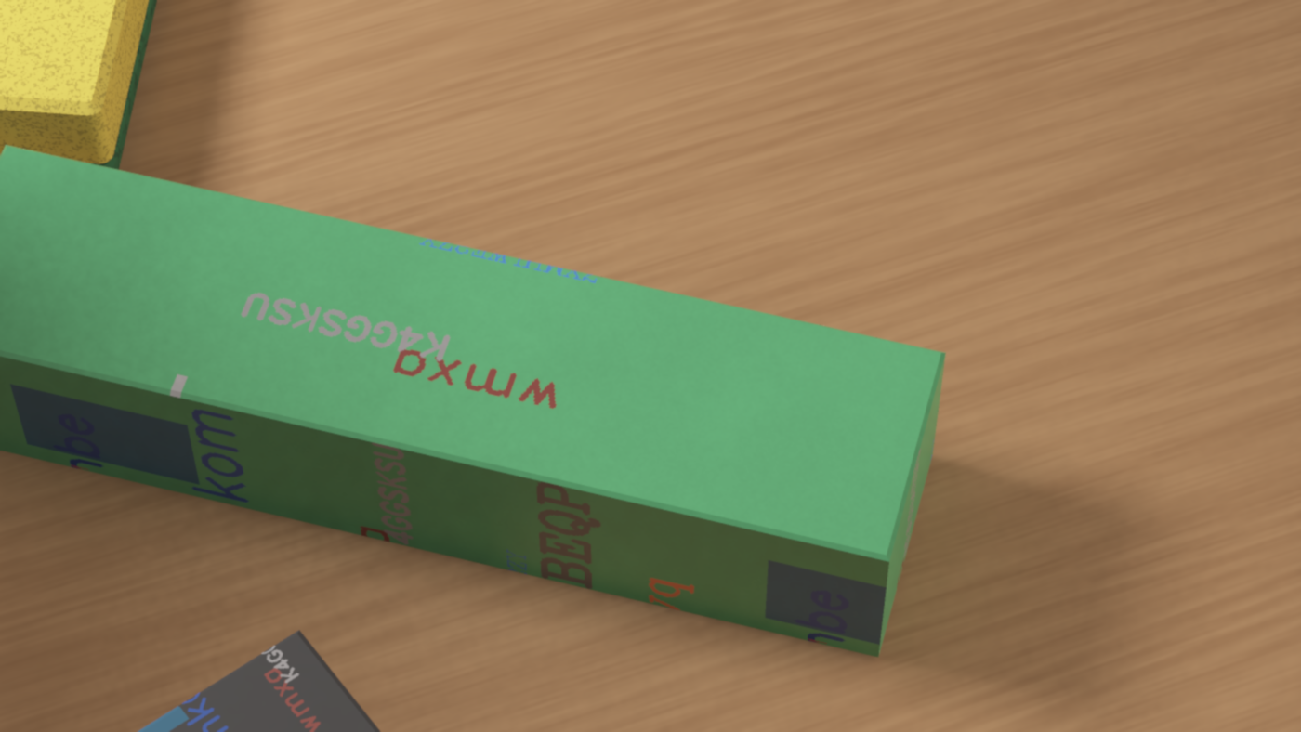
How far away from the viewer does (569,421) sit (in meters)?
0.639

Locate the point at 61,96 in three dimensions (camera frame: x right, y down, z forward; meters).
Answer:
(-0.123, -0.056, 0.698)

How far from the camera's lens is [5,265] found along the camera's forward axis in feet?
2.164

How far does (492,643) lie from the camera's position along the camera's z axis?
65.5 centimetres

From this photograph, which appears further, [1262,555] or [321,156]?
[321,156]

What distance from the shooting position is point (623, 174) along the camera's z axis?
2.362ft

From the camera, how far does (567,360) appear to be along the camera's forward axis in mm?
647

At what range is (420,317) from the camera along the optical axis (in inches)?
25.69

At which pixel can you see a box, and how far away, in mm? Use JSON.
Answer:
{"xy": [461, 400], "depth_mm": 641}

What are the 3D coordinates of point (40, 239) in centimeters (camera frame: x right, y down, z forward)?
(-12.1, -2.5, 66.3)

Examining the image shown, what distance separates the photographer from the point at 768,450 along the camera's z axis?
635 mm

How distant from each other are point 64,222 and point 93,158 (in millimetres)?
47

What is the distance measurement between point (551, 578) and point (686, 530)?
0.040 metres

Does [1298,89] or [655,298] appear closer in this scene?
[655,298]

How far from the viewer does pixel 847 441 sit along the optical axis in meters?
0.636

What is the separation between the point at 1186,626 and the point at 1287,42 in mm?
153

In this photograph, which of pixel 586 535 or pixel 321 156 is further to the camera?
pixel 321 156

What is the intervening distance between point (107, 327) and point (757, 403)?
127 millimetres
